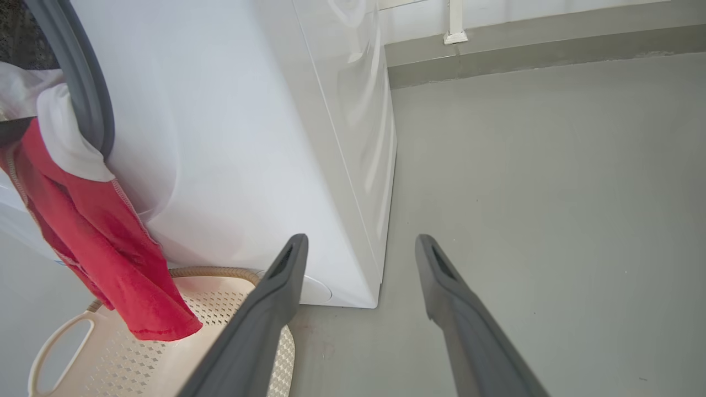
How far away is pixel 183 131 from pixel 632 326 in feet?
1.669

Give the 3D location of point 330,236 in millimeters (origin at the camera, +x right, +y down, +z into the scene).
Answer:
(-20, 38, 258)

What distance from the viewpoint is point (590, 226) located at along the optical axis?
1.315 feet

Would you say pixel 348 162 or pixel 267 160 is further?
pixel 348 162

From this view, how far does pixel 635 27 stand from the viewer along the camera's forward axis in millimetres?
676

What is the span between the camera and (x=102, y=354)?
35.3 cm

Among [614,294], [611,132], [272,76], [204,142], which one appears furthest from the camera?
[611,132]

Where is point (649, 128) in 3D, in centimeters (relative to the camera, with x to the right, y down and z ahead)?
(58.0, -13.2, 49.9)

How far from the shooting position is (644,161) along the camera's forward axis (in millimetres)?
452

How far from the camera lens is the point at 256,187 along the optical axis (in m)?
0.222

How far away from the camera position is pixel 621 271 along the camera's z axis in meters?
0.348

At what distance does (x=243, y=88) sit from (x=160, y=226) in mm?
230

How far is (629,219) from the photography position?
39.2 cm

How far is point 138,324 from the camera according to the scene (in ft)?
0.940

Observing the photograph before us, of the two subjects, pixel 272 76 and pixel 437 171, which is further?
pixel 437 171

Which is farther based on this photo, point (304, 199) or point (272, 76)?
point (304, 199)

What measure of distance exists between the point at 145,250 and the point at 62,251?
0.074m

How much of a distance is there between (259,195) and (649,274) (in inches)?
19.29

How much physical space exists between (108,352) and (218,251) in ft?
0.771

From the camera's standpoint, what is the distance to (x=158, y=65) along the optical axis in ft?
0.527

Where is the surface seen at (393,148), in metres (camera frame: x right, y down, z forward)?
(0.090, -0.104, 0.578)

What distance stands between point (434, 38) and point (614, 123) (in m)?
0.607

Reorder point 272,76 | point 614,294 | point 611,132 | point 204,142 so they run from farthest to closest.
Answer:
point 611,132 > point 614,294 > point 204,142 > point 272,76
